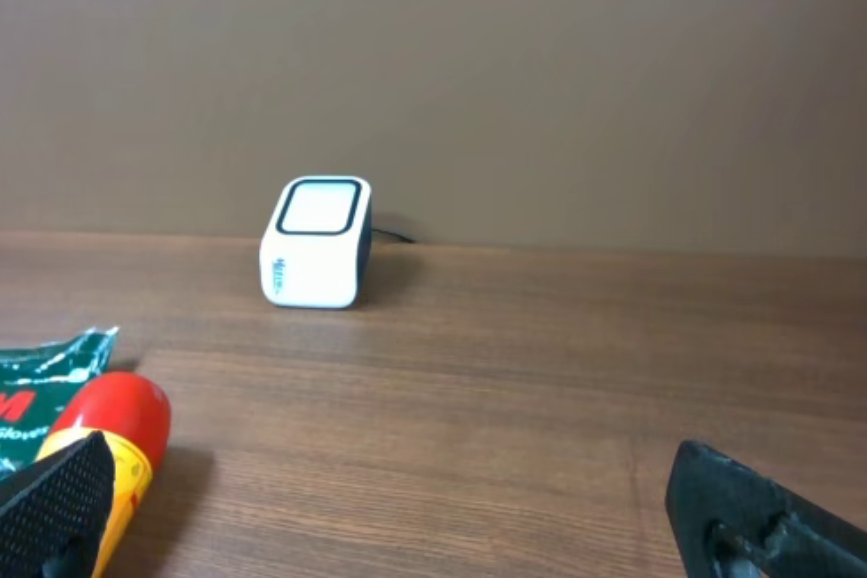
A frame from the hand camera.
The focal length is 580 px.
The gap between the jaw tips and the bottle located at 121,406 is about 0.273 m.
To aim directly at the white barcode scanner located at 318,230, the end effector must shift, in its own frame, down.
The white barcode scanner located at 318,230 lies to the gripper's left.
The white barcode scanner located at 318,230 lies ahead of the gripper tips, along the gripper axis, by 0.414 m.
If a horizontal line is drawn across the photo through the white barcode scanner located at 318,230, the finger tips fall below it.
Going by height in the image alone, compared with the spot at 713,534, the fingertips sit higher.
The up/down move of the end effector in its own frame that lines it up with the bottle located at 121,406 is 0.137 m down.
